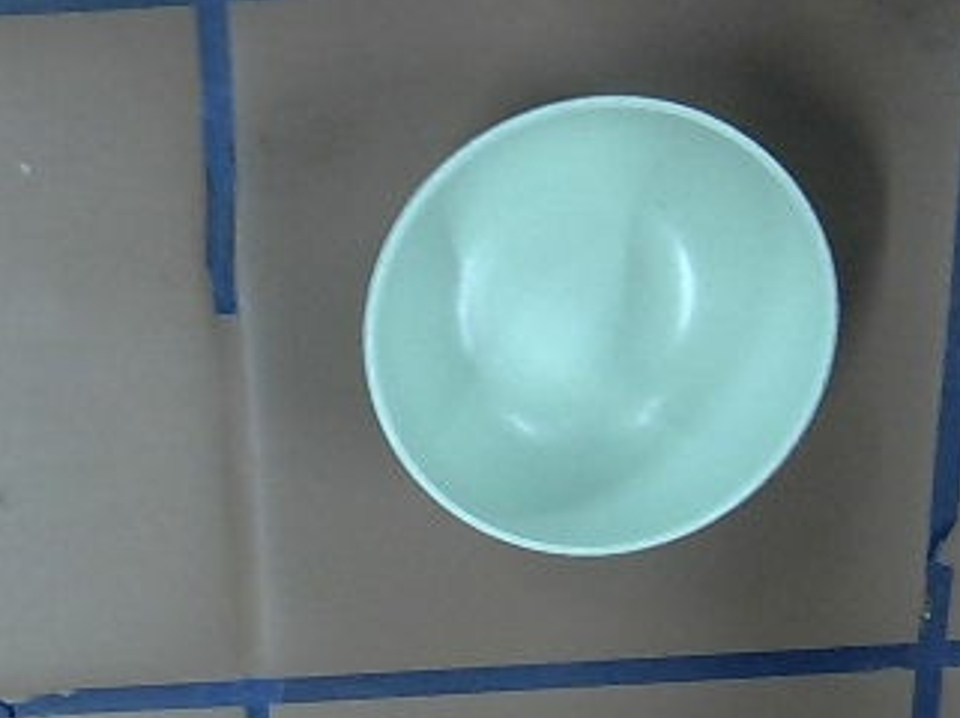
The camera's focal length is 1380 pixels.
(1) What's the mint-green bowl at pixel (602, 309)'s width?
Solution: 13.6 centimetres
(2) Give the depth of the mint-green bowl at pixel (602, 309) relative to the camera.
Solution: 44.8 centimetres
